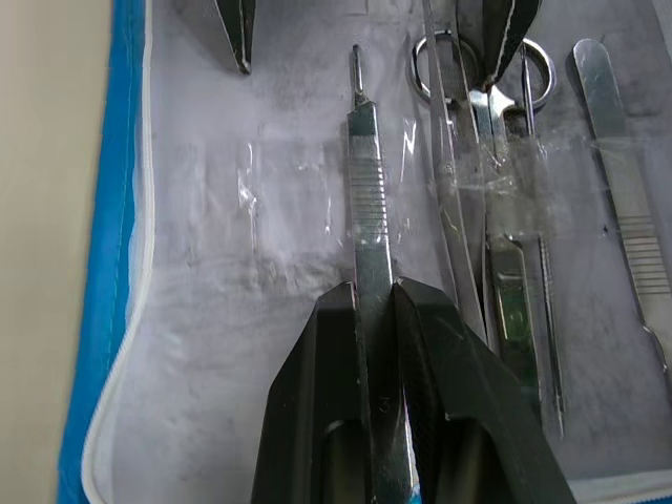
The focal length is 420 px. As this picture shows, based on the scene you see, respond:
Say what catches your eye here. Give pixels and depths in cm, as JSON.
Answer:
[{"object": "flat metal handle", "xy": [362, 179], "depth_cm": 11.5}]

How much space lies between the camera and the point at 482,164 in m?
0.120

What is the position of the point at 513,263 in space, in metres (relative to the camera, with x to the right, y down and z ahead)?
(0.049, 0.003, 0.113)

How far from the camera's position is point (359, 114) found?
12.0cm

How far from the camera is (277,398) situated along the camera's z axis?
0.064m

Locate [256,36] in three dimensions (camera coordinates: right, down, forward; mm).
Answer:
(-25, -67, 128)

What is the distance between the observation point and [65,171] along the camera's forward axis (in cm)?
11.9

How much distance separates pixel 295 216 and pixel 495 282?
0.057 metres

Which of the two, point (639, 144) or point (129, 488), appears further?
point (639, 144)

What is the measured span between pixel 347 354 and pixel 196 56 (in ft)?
0.346

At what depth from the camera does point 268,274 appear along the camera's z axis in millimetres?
112

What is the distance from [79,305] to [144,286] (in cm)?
1.9

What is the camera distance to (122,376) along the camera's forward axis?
0.341 ft

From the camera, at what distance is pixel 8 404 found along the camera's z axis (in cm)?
10.6

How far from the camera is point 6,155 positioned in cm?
12.1

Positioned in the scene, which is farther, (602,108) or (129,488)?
(602,108)

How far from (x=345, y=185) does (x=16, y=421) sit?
0.106 metres
